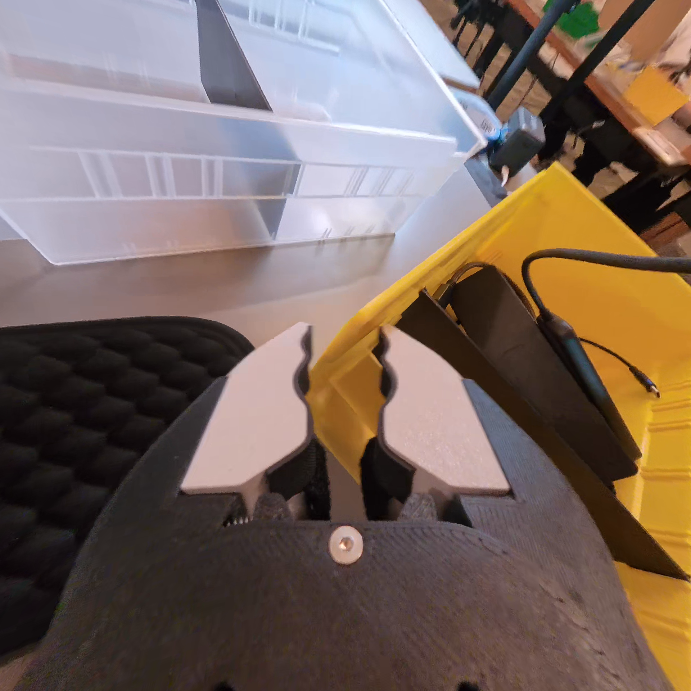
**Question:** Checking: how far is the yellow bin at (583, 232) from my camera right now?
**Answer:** Roughly 0.255m.

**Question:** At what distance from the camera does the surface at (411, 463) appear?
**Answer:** Roughly 0.068m.

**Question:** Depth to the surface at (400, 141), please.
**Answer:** Roughly 0.172m.

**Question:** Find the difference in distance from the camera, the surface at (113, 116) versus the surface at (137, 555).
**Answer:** Roughly 0.055m.

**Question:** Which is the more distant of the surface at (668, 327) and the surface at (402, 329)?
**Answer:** The surface at (668, 327).

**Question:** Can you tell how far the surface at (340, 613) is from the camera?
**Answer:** Roughly 0.042m.

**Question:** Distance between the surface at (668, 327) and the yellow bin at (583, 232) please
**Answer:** Roughly 0.111m.

